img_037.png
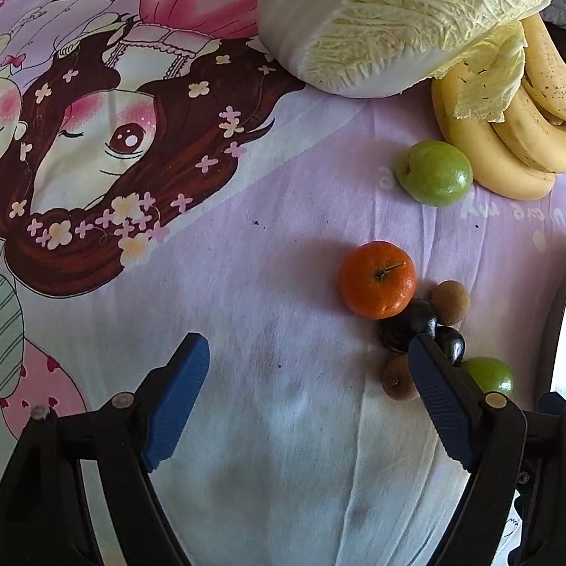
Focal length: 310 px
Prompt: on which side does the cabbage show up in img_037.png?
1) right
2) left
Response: 1

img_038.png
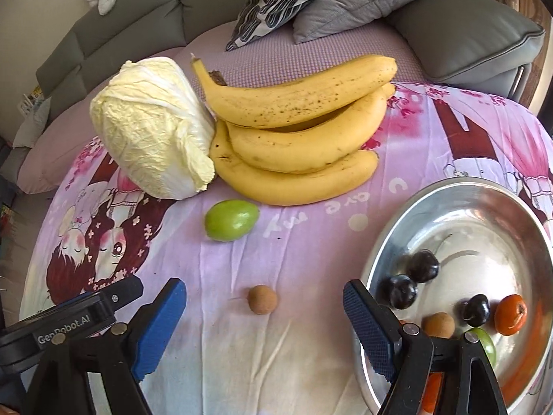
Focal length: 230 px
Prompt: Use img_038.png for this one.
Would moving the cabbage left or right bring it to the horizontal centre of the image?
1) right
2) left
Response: 1

